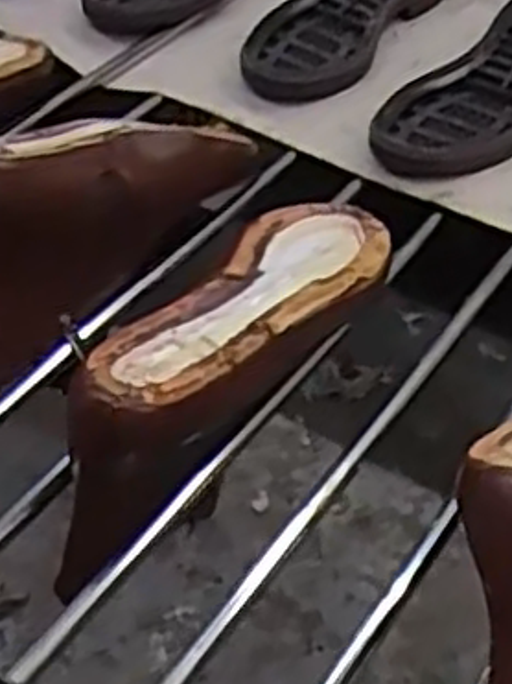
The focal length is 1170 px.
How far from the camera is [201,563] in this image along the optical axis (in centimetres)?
75.4

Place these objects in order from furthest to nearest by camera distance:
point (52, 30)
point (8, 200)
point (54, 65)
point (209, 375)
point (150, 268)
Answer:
point (52, 30)
point (54, 65)
point (150, 268)
point (8, 200)
point (209, 375)

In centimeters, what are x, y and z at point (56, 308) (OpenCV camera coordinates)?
(-11.2, -1.9, 65.7)

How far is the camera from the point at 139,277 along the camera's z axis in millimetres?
701

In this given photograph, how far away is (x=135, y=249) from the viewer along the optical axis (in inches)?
27.27

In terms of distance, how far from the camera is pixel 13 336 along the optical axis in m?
0.650

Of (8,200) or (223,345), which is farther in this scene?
(8,200)

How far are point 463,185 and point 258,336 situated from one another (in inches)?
10.86

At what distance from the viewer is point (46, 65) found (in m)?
0.830

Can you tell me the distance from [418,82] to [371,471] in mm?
290

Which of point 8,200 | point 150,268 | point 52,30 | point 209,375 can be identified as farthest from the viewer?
point 52,30

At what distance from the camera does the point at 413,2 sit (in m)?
0.995

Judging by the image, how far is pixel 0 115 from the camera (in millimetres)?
768

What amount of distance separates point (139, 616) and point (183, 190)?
26.1cm

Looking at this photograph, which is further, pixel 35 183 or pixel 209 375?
pixel 35 183

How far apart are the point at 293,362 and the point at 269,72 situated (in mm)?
347

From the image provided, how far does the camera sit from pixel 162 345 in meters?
0.564

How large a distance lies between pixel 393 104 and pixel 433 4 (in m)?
0.223

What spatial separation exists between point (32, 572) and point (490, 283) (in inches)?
13.36

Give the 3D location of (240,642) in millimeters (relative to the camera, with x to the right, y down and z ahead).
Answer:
(-9, 182, 714)

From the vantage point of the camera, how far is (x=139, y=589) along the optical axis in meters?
0.725

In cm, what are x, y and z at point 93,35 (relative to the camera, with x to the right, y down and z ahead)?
(-13.4, -25.1, 95.4)

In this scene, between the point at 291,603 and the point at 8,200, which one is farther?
the point at 291,603
